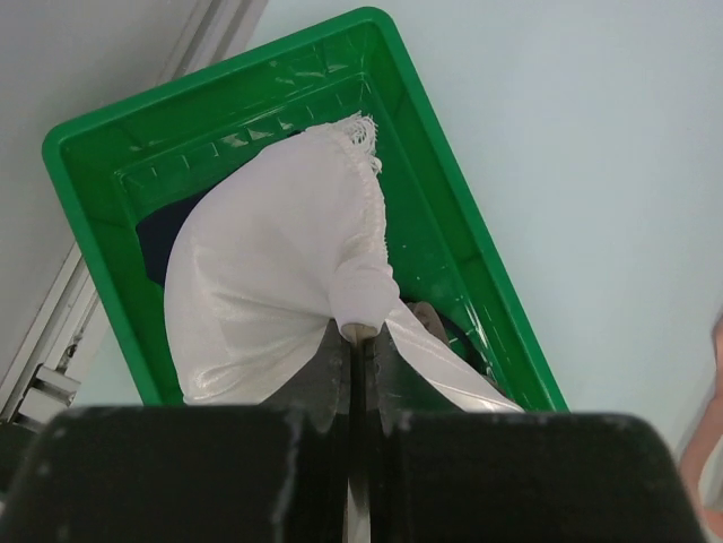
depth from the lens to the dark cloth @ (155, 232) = 27.9 cm.
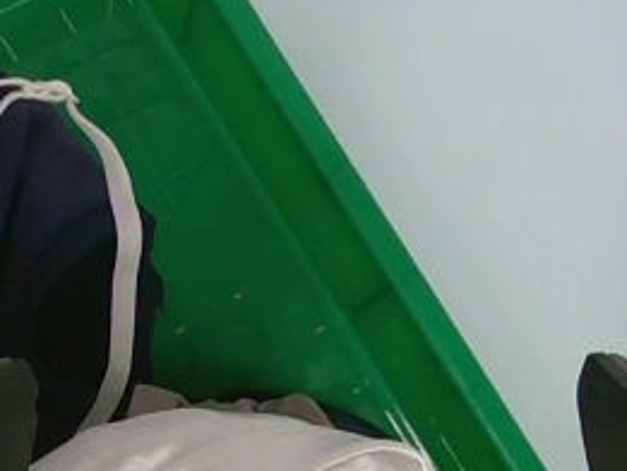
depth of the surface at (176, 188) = 36.0 cm.
